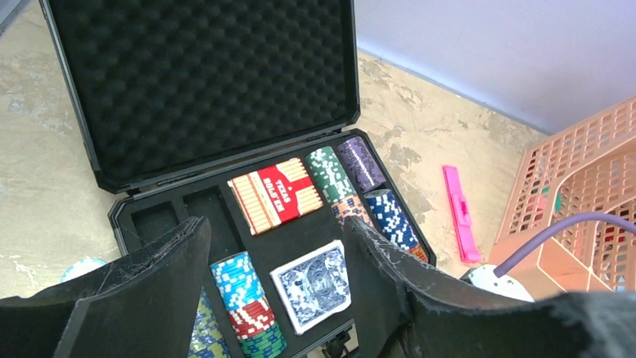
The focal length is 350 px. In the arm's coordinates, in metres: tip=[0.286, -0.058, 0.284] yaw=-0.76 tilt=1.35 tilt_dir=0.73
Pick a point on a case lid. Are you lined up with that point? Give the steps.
Case lid: pixel (205, 48)
Where the gripper would land if lowered straight down: (195, 305)
Offset right in the picture ≈ -0.036 m (measured in the arm's xy plane; from this camera angle, the point appears right of the landing spot)
Offset up in the picture ≈ 0.241 m
Picture right, in the arm's axes = (cos(yaw), sin(yaw)) = (cos(-0.76), sin(-0.76)) = (0.725, -0.689)
Picture up, in the arm's axes = (-sin(yaw), cos(yaw)) = (0.689, 0.725)
Move = offset right × picture right + offset up × picture up = -0.036 × (0.725, -0.689) + 0.241 × (0.689, 0.725) = (0.140, 0.200) m
Goal = tip + move = (0.286, -0.058) + (0.140, 0.200) = (0.426, 0.142) m
Length of the move = √(0.140² + 0.200²) = 0.244 m
Lined up (within 0.02 m)? 0.244 ≥ 0.02, so no
